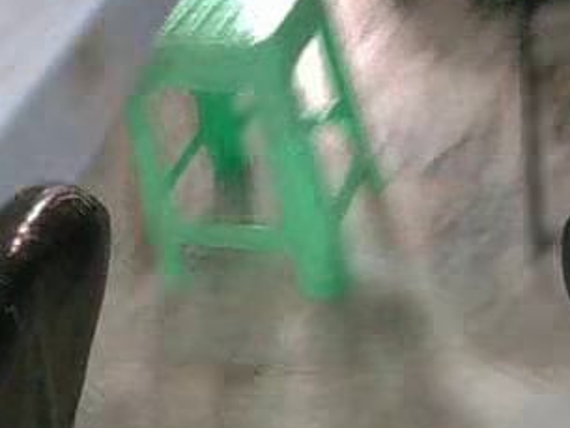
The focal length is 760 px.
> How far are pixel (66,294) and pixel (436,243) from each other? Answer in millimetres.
1109 mm
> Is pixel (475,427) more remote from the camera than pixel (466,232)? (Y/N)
N
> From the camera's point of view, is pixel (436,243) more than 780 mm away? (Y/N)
Y
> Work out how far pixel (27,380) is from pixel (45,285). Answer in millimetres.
11 mm
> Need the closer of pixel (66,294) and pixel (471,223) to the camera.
Pixel (66,294)
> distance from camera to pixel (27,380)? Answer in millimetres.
73 mm
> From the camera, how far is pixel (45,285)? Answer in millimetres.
80 mm
